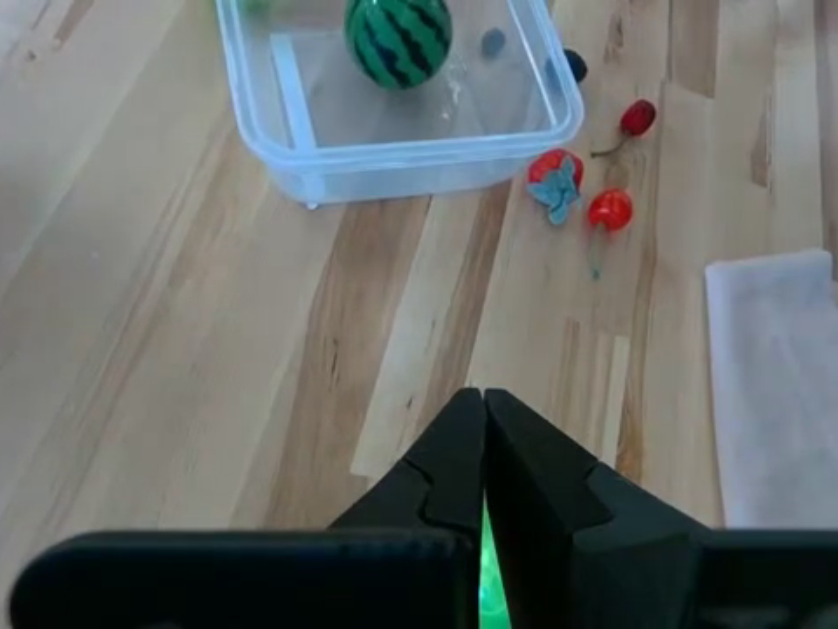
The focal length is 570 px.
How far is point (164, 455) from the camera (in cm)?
24.7
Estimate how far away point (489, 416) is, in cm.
9.2
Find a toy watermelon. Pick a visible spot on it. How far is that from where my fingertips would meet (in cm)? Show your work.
Where the fingertips would meet: pixel (493, 418), depth ~ 11.0 cm
Toy watermelon: pixel (395, 28), depth ~ 30.2 cm
Forward = object depth - fingertip depth = 30.2 - 11.0 = 19.2 cm
Right of the fingertips ~ -3.5 cm
Down from the fingertips ~ -17.5 cm
Total distance = sqrt(forward**2 + right**2 + down**2) = sqrt(19.2**2 + (-3.5)**2 + (-17.5)**2) = 26.2 cm
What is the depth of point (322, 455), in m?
0.26
